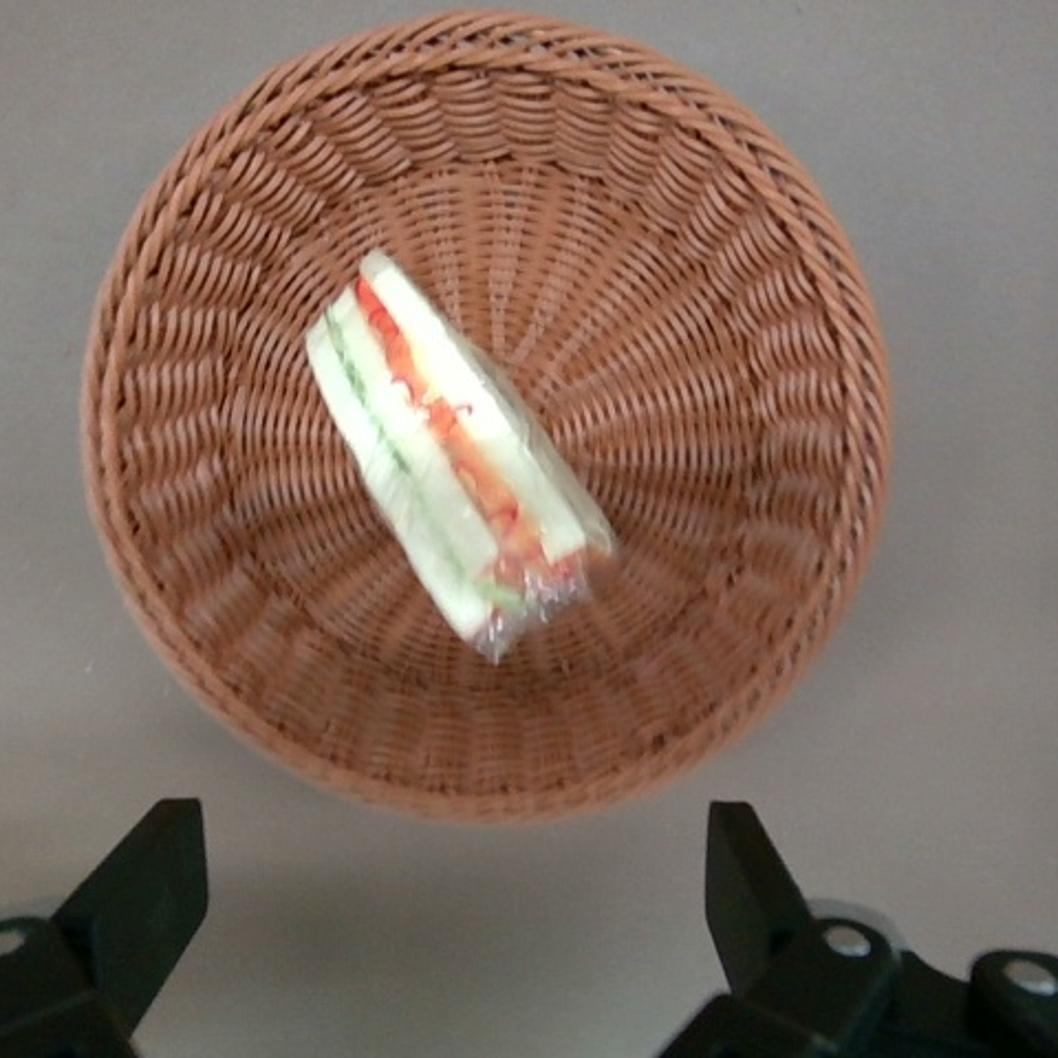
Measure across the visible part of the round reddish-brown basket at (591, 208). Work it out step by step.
Real size: about 28.5 cm
Opposite edges: (84, 416), (884, 416)
Size in the image = 884 - 84 = 800 px
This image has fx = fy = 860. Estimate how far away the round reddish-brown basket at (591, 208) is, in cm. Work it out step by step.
Depth = focal length * real size / size in the image = 860 * 28.5 / 800 = 30.6 cm
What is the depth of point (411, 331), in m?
0.29
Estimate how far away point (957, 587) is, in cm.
37.9
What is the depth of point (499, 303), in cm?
33.3
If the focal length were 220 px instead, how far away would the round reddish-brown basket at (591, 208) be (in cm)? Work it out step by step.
Depth = focal length * real size / size in the image = 220 * 28.5 / 800 = 7.8 cm
